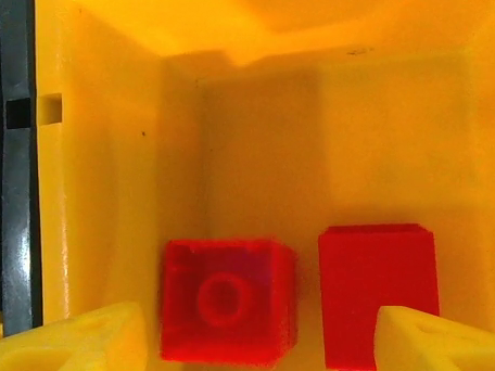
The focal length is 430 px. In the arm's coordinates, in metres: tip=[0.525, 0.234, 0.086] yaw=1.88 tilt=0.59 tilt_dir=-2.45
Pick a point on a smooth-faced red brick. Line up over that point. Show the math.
Smooth-faced red brick: pixel (378, 294)
Going straight down, the gripper lands at: (282, 305)
Gap right in the image ~ 0.025 m
Gap up in the image ~ 0.003 m
Image right, in the arm's axes = (cos(yaw), sin(yaw)) = (cos(1.88), sin(1.88)) = (-0.304, 0.953)
Image up, in the arm's axes = (-sin(yaw), cos(yaw)) = (-0.953, -0.304)
Move = gap right * image right + gap up * image up = 0.025 * (-0.304, 0.953) + 0.003 * (-0.953, -0.304) = (-0.010, 0.023) m
Goal = tip + move = (0.525, 0.234) + (-0.010, 0.023) = (0.515, 0.257) m
Distance to move = sqrt((-0.010)**2 + 0.023**2) = 0.025 m
Lined up already (within 0.02 m)? 0.025 >= 0.02, so no
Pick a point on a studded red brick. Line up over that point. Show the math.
Studded red brick: pixel (228, 303)
Going straight down, the gripper lands at: (282, 305)
Gap right in the image ~ -0.016 m
Gap up in the image ~ 0.001 m
Image right, in the arm's axes = (cos(yaw), sin(yaw)) = (cos(1.88), sin(1.88)) = (-0.304, 0.953)
Image up, in the arm's axes = (-sin(yaw), cos(yaw)) = (-0.953, -0.304)
Move = gap right * image right + gap up * image up = -0.016 * (-0.304, 0.953) + 0.001 * (-0.953, -0.304) = (0.004, -0.016) m
Goal = tip + move = (0.525, 0.234) + (0.004, -0.016) = (0.529, 0.218) m
Distance to move = sqrt(0.004**2 + (-0.016)**2) = 0.016 m
Lined up already (within 0.02 m)? 0.016 < 0.02, so yes
